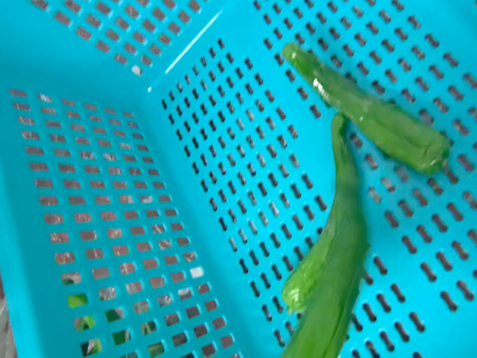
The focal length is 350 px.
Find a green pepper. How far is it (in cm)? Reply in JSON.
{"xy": [403, 136], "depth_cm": 17.5}
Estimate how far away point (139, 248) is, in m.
0.202
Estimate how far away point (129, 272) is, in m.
0.192
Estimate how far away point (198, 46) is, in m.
0.260
